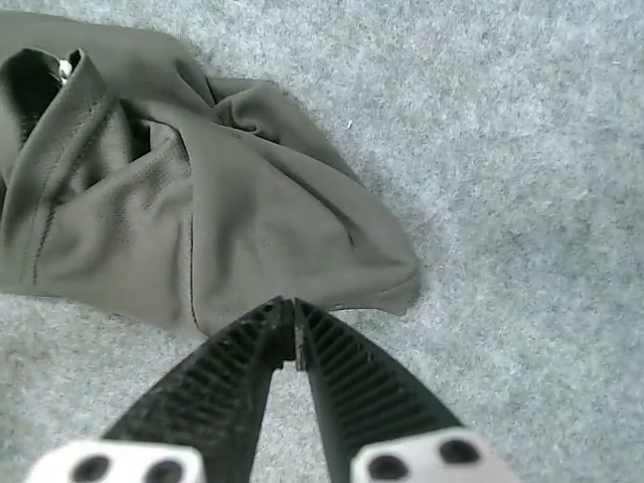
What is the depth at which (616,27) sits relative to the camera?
0.19 metres

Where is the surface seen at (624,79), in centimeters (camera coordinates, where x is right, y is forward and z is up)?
(12.8, 19.0, 6.5)

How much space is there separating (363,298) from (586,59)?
13.5 centimetres

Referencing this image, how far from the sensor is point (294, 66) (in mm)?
199

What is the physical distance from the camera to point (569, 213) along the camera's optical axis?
0.662ft

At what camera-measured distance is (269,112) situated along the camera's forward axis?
18.6 cm

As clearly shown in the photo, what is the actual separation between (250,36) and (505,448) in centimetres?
22.6

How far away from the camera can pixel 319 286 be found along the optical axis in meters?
0.18

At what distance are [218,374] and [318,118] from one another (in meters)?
0.14

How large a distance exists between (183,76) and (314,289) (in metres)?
0.10

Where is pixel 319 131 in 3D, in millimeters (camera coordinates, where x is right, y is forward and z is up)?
(1, 196, 45)

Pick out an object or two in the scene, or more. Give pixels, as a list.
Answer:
- shirt (232, 222)

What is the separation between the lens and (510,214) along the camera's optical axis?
0.668 feet

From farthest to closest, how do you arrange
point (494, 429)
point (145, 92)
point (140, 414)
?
point (494, 429)
point (145, 92)
point (140, 414)

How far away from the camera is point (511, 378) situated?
21.7 cm

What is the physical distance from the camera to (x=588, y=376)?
0.21 meters

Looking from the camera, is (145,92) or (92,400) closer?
(145,92)

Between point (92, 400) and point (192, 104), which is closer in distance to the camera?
point (192, 104)
